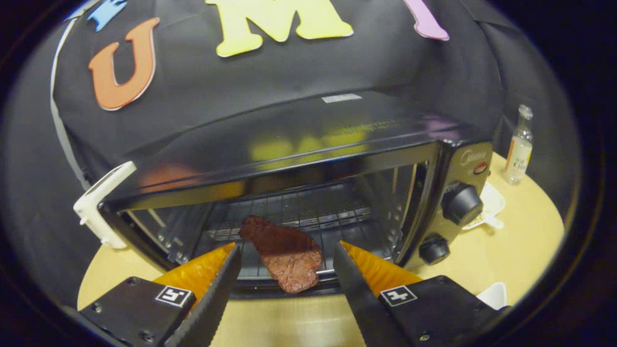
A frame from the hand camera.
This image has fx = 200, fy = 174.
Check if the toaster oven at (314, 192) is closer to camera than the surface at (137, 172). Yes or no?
no
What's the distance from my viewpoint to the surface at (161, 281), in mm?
about 69 mm
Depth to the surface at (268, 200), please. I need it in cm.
about 31.6 cm
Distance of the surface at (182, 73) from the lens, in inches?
about 14.0 in
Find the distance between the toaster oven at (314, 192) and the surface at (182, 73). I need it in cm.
about 46.5 cm
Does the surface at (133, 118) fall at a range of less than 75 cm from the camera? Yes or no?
yes
